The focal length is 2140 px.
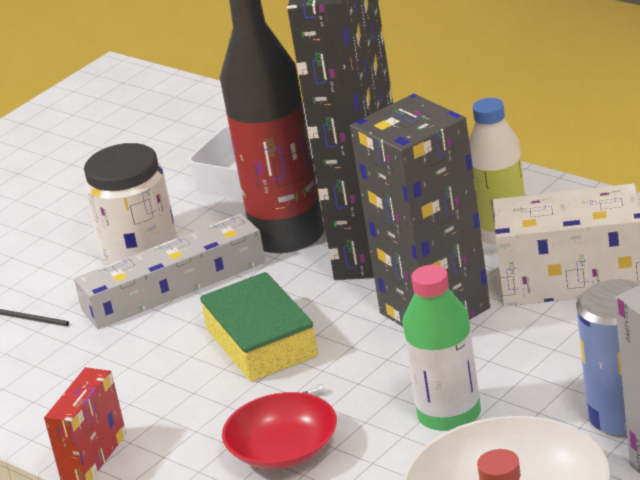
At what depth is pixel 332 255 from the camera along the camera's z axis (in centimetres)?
208.0

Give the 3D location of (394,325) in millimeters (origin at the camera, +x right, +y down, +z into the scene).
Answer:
(70, 80, 2014)

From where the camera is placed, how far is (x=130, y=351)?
6.701 feet

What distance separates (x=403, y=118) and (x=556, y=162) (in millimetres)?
1967

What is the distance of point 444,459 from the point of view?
179.5 cm

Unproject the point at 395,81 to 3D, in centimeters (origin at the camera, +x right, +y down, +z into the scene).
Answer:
(14.9, -31.2, 421.7)

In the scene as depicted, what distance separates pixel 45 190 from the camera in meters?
2.34

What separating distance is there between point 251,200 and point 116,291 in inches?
6.59

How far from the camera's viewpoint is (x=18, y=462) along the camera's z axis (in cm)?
191.6

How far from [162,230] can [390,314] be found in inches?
10.94

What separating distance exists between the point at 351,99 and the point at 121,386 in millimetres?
342

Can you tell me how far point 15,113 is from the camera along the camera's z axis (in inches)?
98.72

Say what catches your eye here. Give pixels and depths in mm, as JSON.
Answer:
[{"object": "jar", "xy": [128, 200], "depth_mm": 2124}, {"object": "bowl", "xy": [279, 429], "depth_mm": 1894}]

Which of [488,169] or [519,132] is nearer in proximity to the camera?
[488,169]

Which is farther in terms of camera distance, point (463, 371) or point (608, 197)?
point (608, 197)

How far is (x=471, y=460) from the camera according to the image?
180.1cm

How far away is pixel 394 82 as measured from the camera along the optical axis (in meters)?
4.21

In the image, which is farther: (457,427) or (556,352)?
(556,352)
